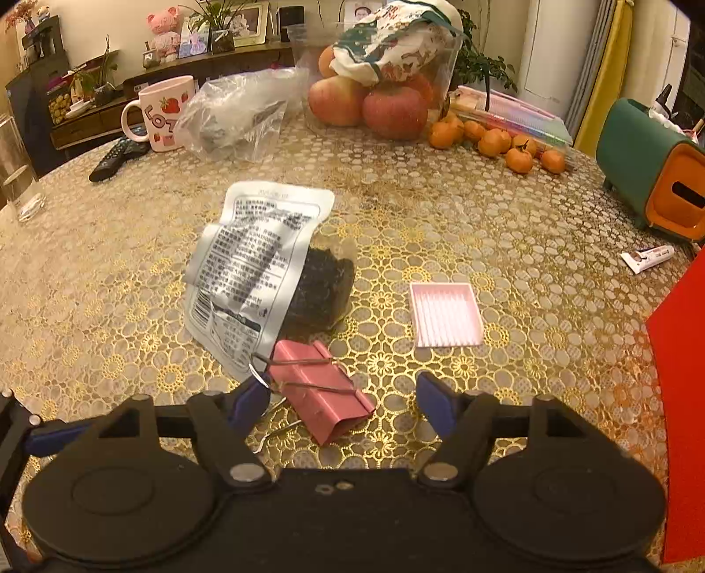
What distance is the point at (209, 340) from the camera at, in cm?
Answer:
17.6 cm.
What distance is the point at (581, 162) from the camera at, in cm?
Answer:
39.1 cm.
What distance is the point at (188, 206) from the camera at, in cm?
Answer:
27.8 cm.
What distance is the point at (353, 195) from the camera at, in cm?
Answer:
28.4 cm.
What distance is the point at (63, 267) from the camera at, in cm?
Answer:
23.0 cm.
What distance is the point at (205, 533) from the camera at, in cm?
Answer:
3.8 cm.
